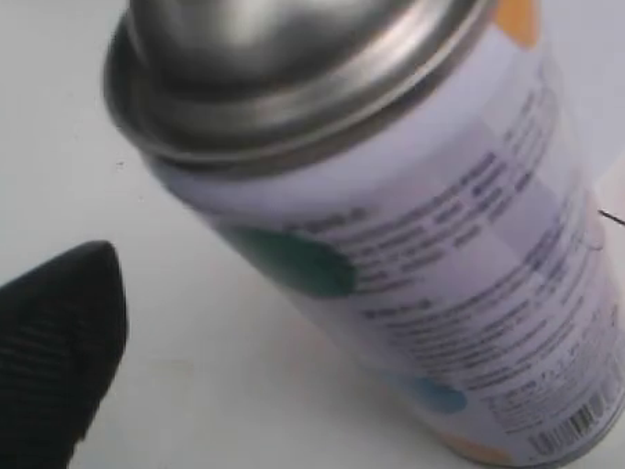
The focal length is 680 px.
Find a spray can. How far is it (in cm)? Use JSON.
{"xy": [332, 76], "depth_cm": 7.5}
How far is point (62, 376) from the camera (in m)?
0.102
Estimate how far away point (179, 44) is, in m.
0.080
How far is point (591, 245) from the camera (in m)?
0.122
